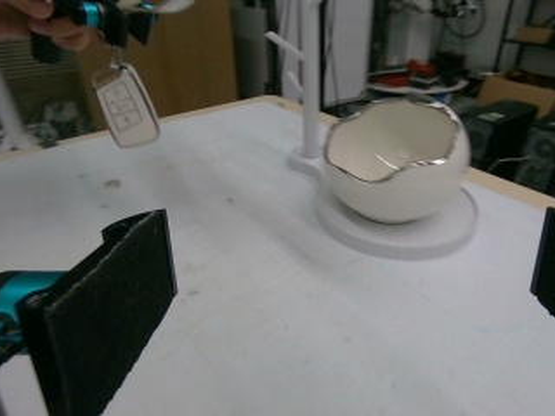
Prompt: Planning a pinch grasp: is the bowl narrower than the 71mm finger gap? True or false?
Response: False

Prompt: Depth to the bowl, please. I need it in mm.
Response: 399mm, roughly.

